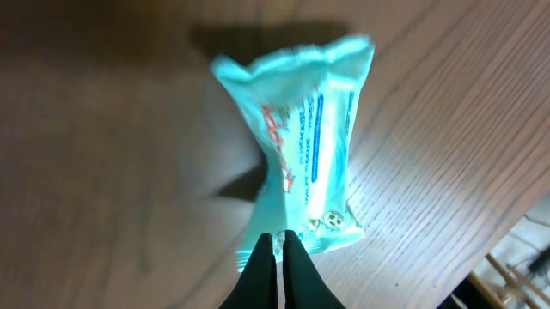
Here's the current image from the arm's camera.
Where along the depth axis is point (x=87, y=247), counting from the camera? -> around 17.6 cm
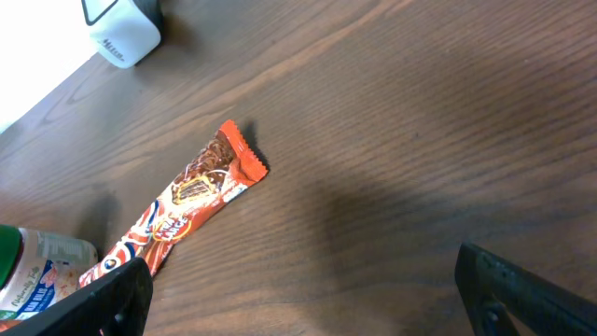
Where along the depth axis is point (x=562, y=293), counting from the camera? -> around 6.5 cm
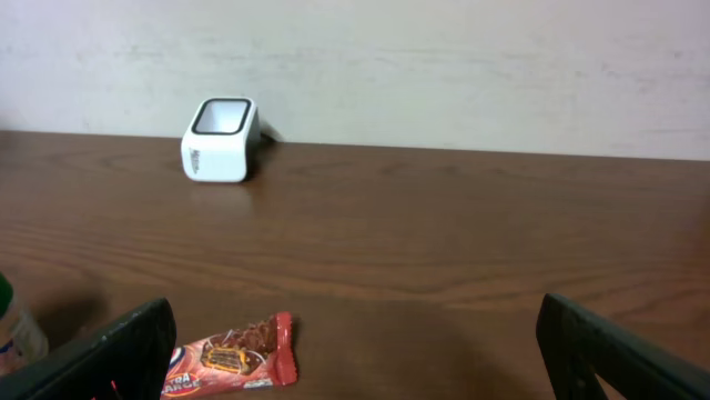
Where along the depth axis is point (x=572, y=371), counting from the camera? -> around 8.2 cm
